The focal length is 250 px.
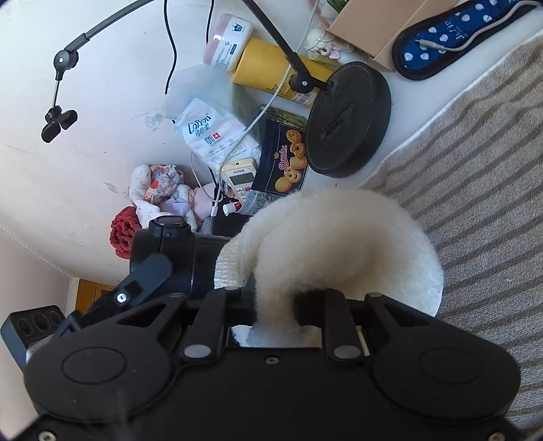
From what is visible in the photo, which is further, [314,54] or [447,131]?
[314,54]

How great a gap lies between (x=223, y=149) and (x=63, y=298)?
3.712m

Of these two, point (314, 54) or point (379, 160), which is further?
point (314, 54)

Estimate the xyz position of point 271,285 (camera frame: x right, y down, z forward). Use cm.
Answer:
(0.0, 2.6, 9.5)

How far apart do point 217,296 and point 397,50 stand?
279 millimetres

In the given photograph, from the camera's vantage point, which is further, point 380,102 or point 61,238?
point 61,238

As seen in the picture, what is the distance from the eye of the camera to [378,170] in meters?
0.249

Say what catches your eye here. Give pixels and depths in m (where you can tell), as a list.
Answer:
- cream towel (339, 237)
- striped cloth (475, 170): 0.142 m

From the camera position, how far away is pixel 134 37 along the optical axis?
1.087 ft

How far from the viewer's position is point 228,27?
0.280 m

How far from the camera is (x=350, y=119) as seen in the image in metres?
0.268

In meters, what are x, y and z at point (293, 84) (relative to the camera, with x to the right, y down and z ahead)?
(0.028, -0.181, 0.308)

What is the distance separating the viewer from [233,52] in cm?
30.4

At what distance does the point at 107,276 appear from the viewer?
93.04 inches

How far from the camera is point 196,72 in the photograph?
329 millimetres

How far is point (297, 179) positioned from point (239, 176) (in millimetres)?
95

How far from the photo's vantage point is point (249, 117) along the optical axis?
0.370 meters

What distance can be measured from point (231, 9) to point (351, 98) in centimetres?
26.0
